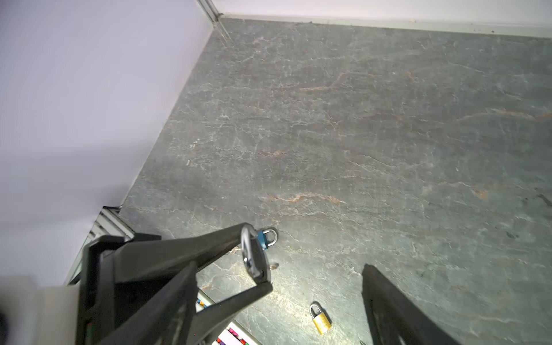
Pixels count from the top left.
Question: Tell me: does a rightward step of the gripper take it away from the blue padlock @ (269, 228)?
Answer: Yep

Question: Is the straight-line separation between the gold padlock @ (320, 321) and the gripper's fingertips more than 70 centimetres?
Answer: Nope

Question: To be placed on the blue padlock @ (269, 228), does the gold padlock @ (320, 321) have to go down or up in the frame?
Answer: Up

